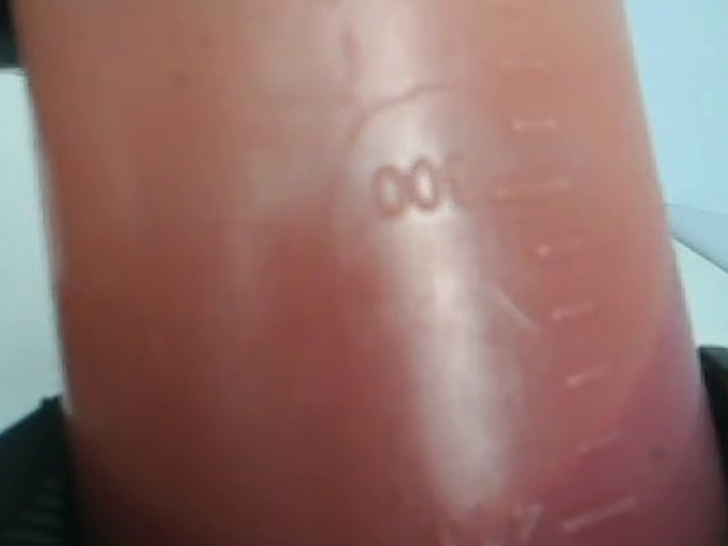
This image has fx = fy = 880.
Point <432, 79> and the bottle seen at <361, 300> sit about 2.2 centimeters from each other.
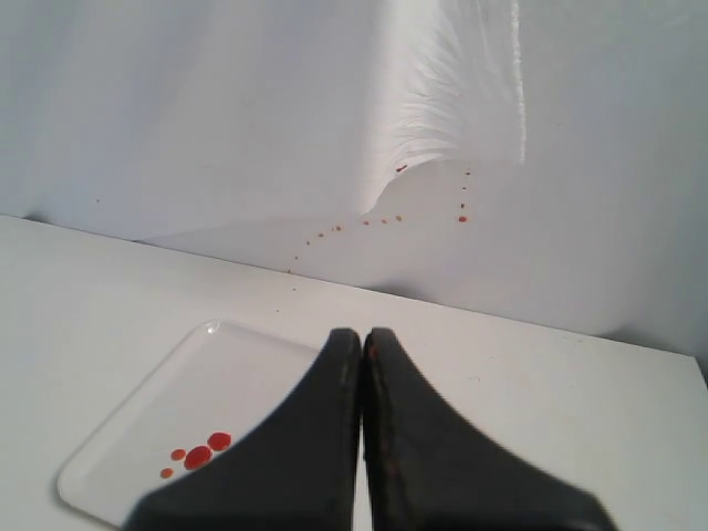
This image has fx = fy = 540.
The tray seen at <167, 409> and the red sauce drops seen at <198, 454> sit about 6.9 centimeters from each other.
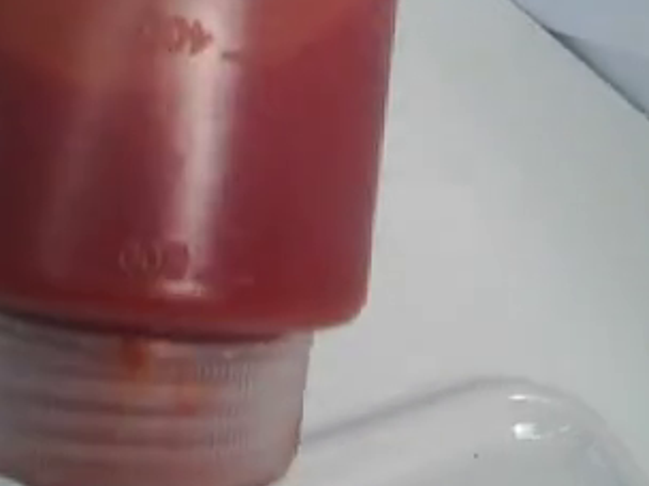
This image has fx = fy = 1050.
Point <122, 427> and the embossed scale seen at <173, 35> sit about 4.1 centimeters from each other.
